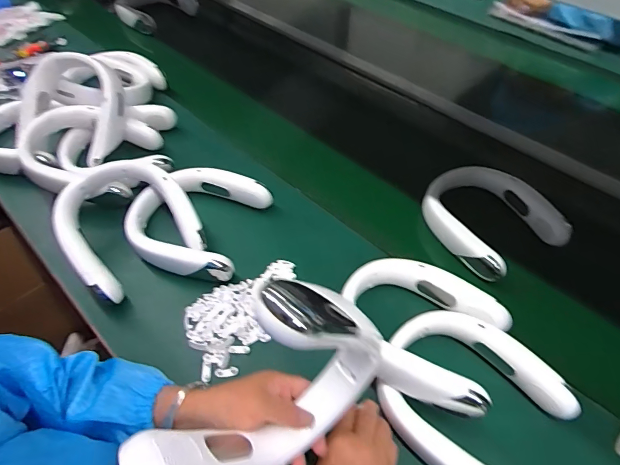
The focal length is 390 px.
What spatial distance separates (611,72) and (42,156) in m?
1.435

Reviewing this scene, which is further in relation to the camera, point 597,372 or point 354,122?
point 354,122

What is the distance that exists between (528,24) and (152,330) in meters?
1.349

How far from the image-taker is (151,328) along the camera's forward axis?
0.537 metres

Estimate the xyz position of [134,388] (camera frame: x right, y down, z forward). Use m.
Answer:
(-0.174, 0.155, 0.384)

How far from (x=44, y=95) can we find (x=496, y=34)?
4.209 ft

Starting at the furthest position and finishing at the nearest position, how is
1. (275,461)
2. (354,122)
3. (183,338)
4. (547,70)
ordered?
(354,122)
(547,70)
(183,338)
(275,461)

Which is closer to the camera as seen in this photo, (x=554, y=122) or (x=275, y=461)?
(x=275, y=461)

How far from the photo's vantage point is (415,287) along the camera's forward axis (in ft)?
1.919

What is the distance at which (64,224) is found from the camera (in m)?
0.538

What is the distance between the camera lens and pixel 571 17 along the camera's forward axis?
1.098 meters

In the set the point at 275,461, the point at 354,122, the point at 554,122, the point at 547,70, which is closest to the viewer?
the point at 275,461

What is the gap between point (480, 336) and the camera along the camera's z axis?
1.698ft

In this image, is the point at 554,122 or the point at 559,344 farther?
the point at 554,122

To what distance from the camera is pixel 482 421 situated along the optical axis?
562 millimetres

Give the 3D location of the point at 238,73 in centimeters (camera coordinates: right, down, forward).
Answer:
(-35.8, -79.4, 192.7)

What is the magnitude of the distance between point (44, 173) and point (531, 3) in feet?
4.669

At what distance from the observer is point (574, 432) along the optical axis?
514 mm

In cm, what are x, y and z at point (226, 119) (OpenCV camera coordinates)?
(-18.6, -25.3, 86.4)

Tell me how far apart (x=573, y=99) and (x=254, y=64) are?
142.9cm

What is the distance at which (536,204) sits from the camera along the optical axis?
689 mm

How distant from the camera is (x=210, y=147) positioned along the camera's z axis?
0.775m

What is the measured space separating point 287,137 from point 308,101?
49.70 inches
